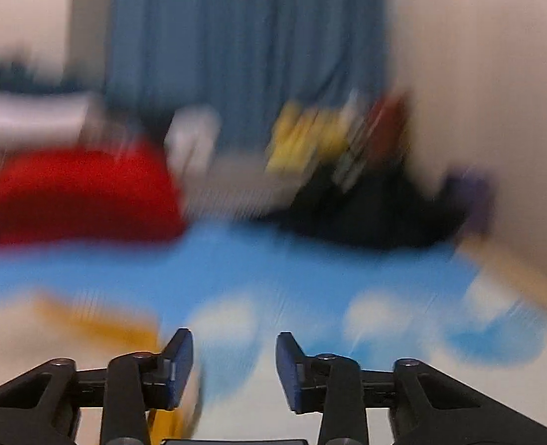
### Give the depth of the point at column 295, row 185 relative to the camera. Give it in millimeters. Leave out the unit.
1488

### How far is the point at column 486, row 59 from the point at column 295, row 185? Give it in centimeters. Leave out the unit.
100.9

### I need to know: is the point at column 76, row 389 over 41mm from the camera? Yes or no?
Yes

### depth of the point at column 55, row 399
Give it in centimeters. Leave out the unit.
6.3

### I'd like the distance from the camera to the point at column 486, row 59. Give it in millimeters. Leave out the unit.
1279

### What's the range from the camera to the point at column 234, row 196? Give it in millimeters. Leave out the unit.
1467

